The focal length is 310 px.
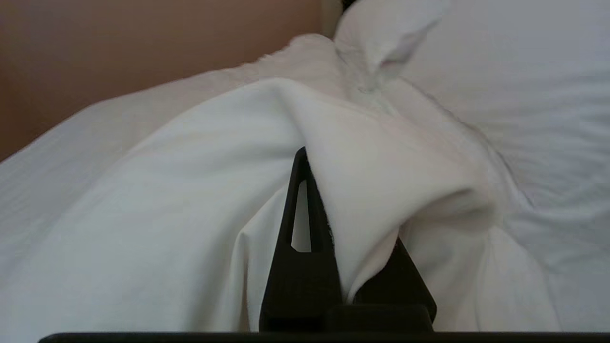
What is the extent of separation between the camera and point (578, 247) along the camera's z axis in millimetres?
456
